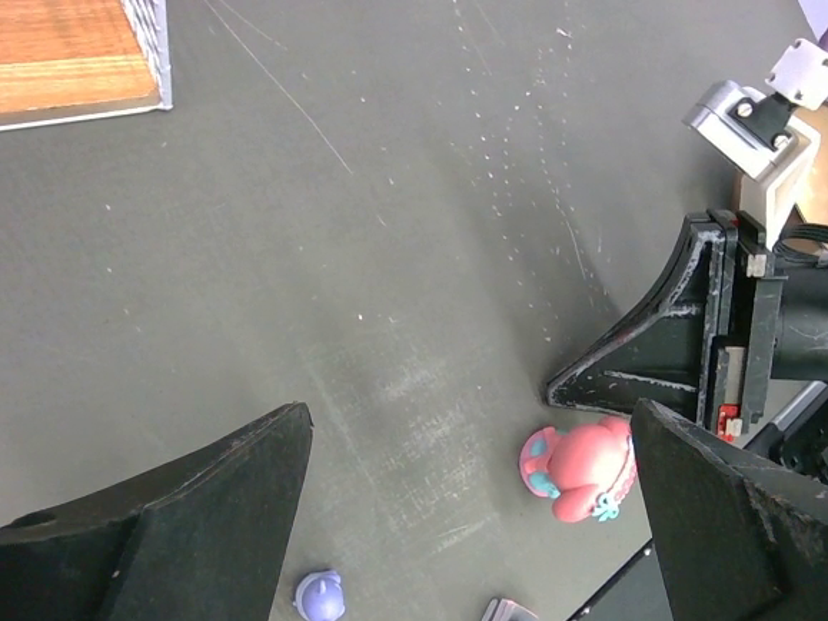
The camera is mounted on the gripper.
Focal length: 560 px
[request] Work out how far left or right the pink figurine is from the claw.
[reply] right by 5 cm
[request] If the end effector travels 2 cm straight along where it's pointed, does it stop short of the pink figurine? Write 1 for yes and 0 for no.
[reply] 1
